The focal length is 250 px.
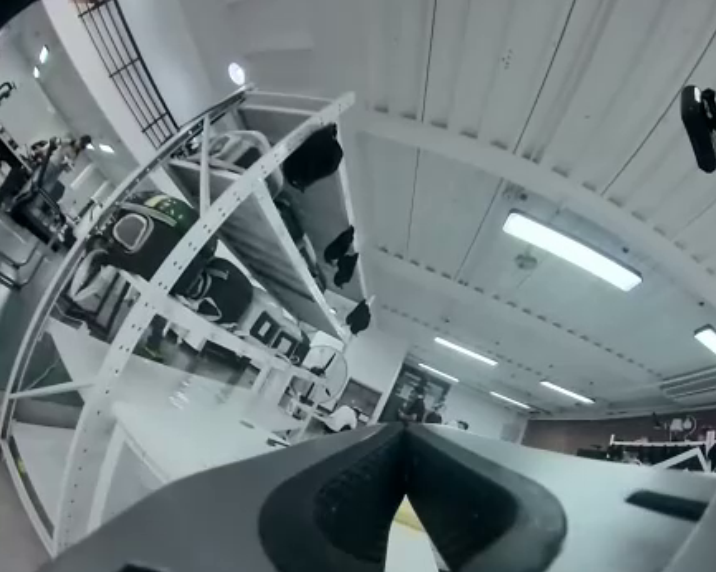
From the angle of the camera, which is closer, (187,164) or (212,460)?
(212,460)

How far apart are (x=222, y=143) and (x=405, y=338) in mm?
5309

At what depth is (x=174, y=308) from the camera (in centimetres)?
61.0

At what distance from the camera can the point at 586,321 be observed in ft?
7.592

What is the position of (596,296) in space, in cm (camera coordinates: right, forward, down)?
(252.1, 194.5, 7.9)

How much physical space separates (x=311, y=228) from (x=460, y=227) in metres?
1.534

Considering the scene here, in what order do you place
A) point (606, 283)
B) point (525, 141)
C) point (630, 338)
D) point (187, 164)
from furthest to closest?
point (630, 338), point (606, 283), point (525, 141), point (187, 164)

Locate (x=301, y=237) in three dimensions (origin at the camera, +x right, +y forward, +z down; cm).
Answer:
(-29.8, 132.5, -25.7)

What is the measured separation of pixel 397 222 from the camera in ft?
9.335

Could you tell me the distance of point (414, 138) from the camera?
167.1cm

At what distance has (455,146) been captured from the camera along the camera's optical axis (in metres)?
1.579

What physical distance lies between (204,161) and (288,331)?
1085 millimetres

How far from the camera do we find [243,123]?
44.23 inches

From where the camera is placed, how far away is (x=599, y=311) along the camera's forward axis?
2066mm

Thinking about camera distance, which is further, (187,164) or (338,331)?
(338,331)

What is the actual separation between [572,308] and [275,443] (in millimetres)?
3241

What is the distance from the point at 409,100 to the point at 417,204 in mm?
1039

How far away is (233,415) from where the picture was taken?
874 mm

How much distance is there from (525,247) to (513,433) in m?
4.649

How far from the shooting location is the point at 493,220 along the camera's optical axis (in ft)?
6.761

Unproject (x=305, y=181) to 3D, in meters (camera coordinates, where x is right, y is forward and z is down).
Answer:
(-0.188, 0.845, -0.361)

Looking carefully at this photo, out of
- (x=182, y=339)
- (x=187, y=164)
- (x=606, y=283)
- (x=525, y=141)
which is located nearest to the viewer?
(x=187, y=164)

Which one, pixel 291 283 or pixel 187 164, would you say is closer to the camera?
pixel 187 164
